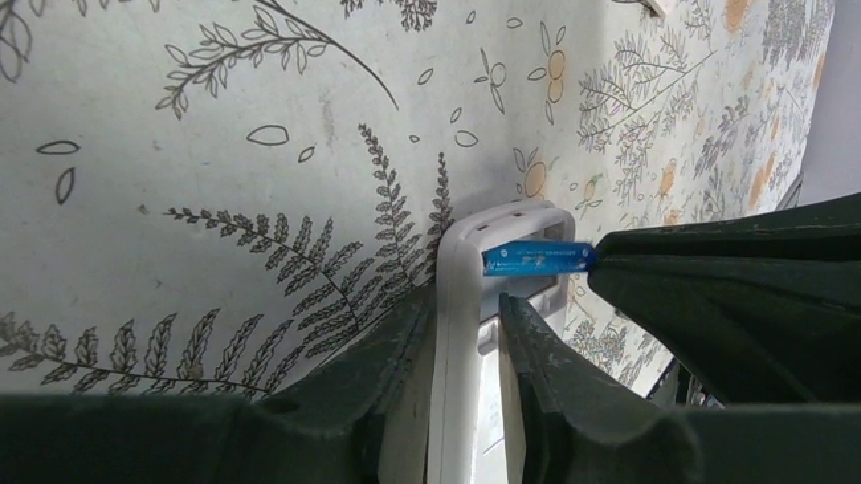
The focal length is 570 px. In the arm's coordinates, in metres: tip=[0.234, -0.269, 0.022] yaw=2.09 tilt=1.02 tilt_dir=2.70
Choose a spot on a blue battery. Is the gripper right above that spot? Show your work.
Blue battery: at (523, 257)
Where the gripper would land: (469, 309)
Error right in the picture ≈ 0.020 m
Error up in the picture ≈ 0.009 m
Picture right, in the arm's axes = (cos(yaw), sin(yaw)) = (cos(2.09), sin(2.09)) = (-0.496, 0.868)
Picture up, in the arm's axes = (-sin(yaw), cos(yaw)) = (-0.868, -0.496)
Move = error right × picture right + error up × picture up = 0.020 × (-0.496, 0.868) + 0.009 × (-0.868, -0.496) = (-0.018, 0.013) m
Goal = tip + move = (0.234, -0.269) + (-0.018, 0.013) = (0.216, -0.256) m
Length of the move = √((-0.018)² + 0.013²) = 0.022 m
Lined up (within 0.02 m)? 0.022 ≥ 0.02, so no
